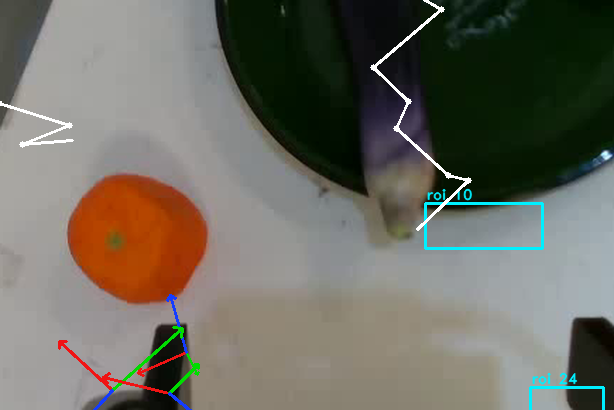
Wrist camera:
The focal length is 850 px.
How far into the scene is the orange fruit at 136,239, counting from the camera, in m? Estimated at 0.395 m.
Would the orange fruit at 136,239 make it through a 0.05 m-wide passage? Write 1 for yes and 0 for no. 0
